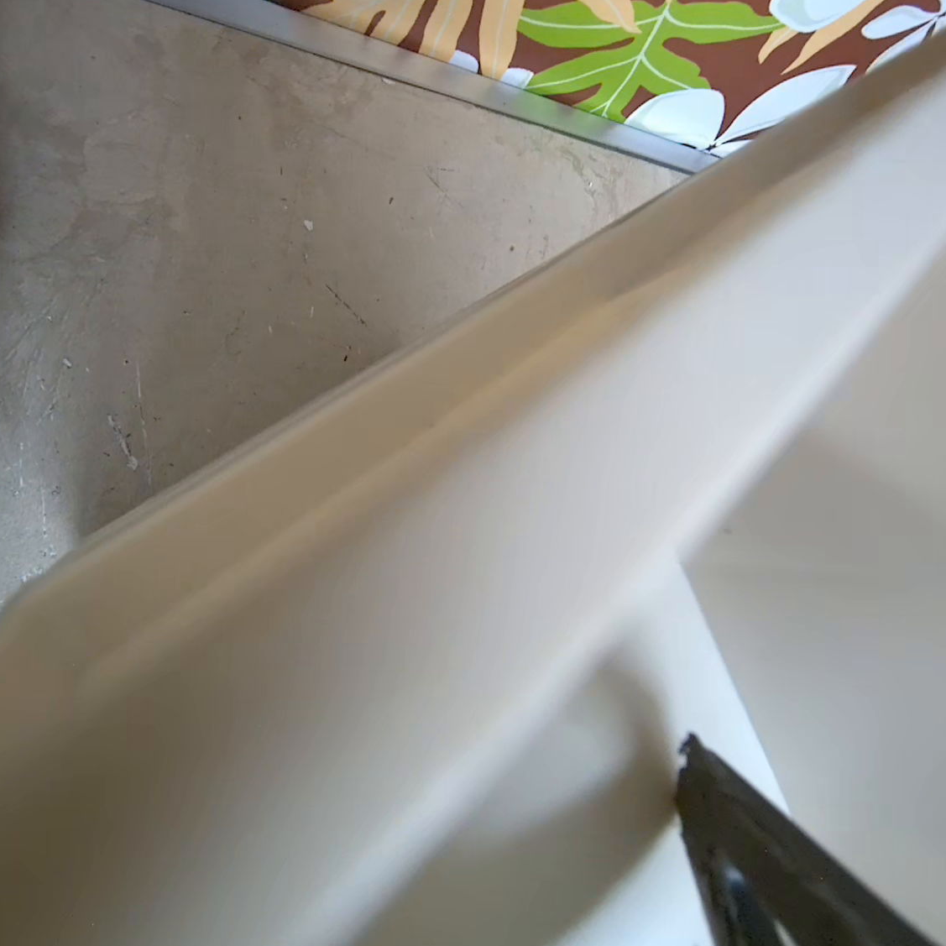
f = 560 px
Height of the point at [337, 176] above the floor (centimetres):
0.0
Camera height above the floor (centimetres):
30.1
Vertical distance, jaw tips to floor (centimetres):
21.4
